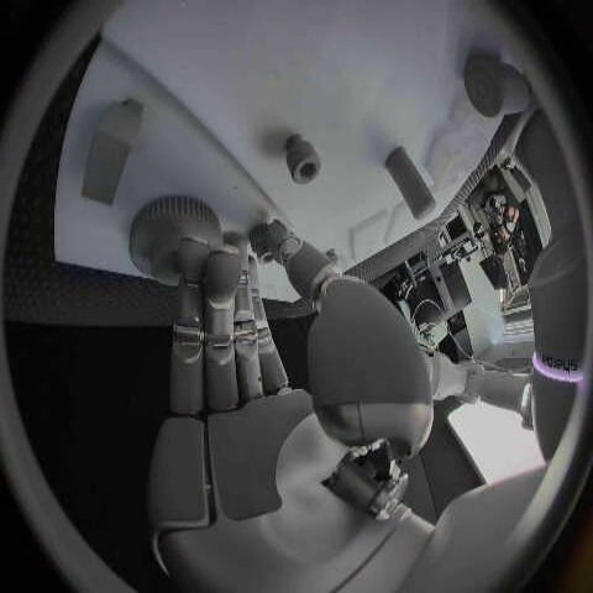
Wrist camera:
**Question:** In terms of distance to the camera, which is greater: point (246, 192) or point (199, 151)?
**Answer:** Point (246, 192)

**Question:** Quick check: how far is the peg at (303, 159) from point (373, 267), in centimeters? (Use "none" if it's out of view.)
**Answer:** ~47.1 cm

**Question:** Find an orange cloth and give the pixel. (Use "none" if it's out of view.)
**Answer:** none

